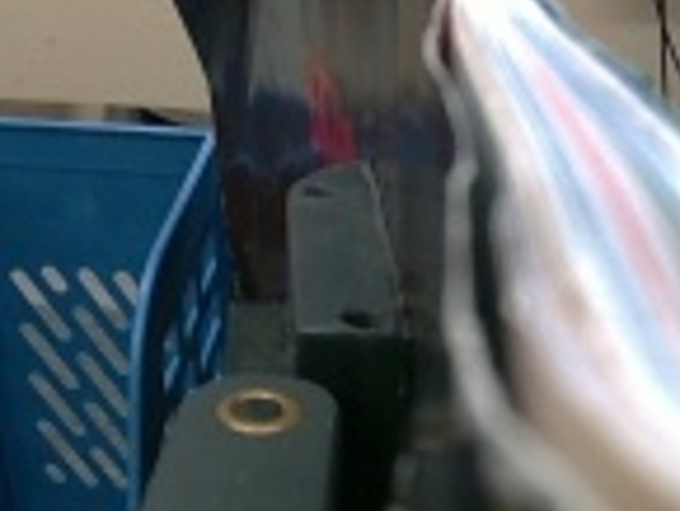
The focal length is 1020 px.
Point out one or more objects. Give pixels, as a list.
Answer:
- magazine (532,232)

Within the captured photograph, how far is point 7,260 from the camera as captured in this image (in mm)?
287

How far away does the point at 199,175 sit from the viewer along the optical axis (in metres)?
0.227

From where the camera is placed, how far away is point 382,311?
3.44 inches

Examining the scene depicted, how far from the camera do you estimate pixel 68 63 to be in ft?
4.765

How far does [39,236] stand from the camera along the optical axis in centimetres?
28.3

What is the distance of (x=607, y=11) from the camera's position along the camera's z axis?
4.304 ft
